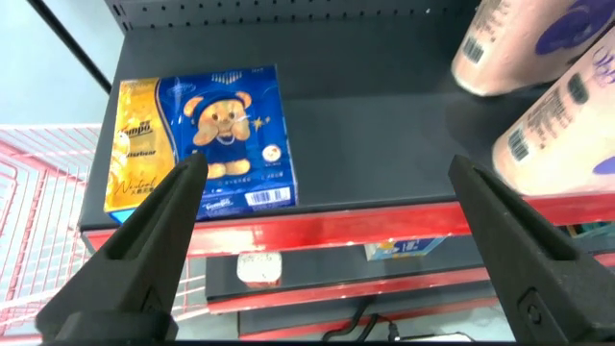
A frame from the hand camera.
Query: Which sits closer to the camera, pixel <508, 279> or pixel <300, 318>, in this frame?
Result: pixel <508, 279>
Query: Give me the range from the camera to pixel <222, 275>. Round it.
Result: 67 cm
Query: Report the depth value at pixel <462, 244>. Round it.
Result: 71 cm
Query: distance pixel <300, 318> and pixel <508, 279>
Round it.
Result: 102 cm
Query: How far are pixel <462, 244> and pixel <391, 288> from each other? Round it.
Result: 19 cm
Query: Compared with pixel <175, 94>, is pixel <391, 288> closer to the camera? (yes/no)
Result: no
